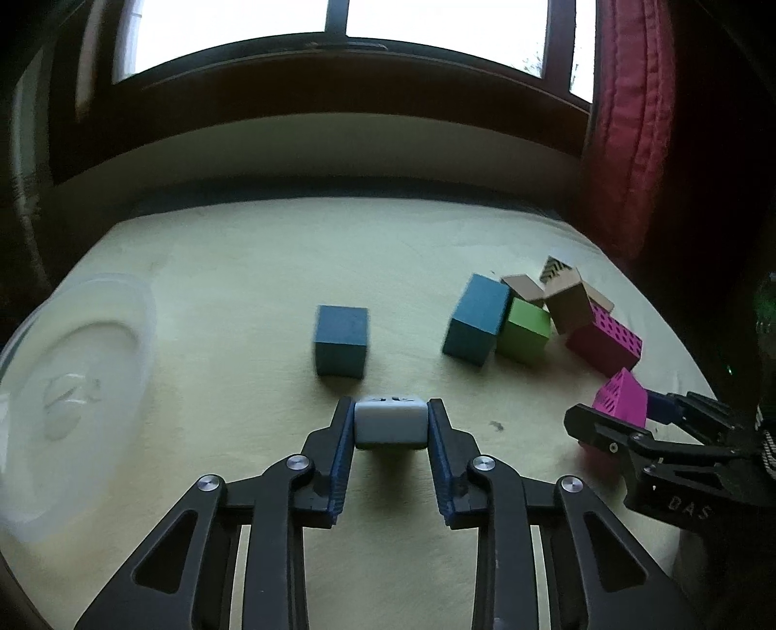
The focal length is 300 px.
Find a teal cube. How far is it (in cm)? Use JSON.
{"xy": [341, 347], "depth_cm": 15.3}
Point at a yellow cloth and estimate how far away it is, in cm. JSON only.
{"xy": [272, 272], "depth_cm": 24.5}
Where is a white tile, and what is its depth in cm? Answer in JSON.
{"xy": [391, 425], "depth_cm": 10.9}
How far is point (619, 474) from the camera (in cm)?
12.9
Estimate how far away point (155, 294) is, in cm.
21.2
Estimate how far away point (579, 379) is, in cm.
18.9
